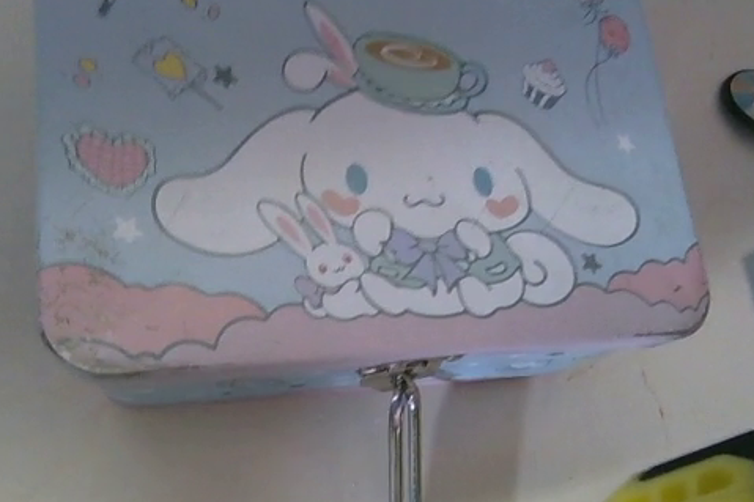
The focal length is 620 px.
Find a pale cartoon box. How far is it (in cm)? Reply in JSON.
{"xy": [323, 169], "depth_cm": 15.2}
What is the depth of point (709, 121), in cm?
30.0
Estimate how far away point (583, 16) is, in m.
0.189
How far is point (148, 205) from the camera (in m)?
0.138
